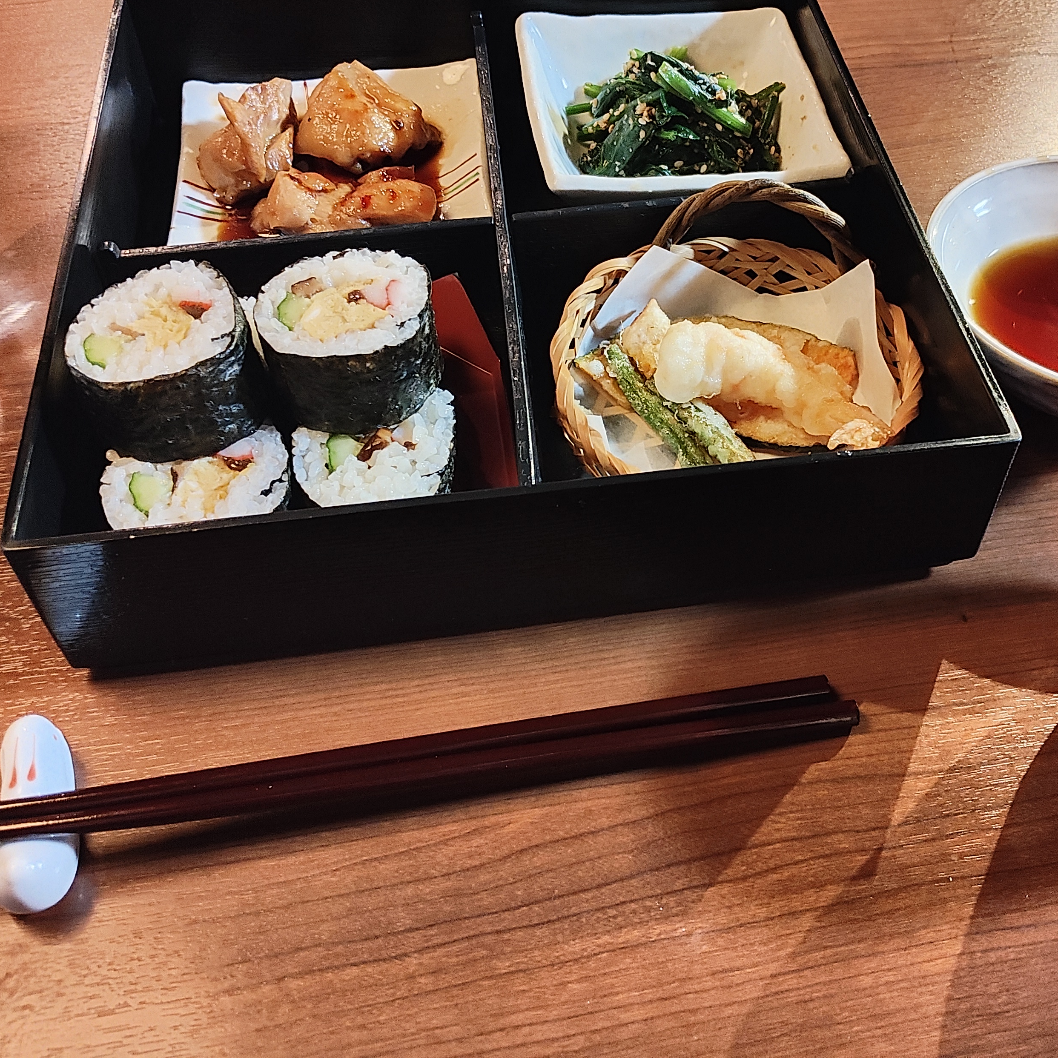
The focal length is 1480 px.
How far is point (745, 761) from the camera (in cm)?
34.7
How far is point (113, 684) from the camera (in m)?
0.353
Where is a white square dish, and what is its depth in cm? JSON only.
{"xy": [708, 49], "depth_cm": 53.8}
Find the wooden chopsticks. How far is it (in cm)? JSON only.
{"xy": [416, 766], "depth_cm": 32.9}
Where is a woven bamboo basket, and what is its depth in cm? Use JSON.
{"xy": [741, 269], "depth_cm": 43.7}
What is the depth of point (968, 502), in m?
0.365
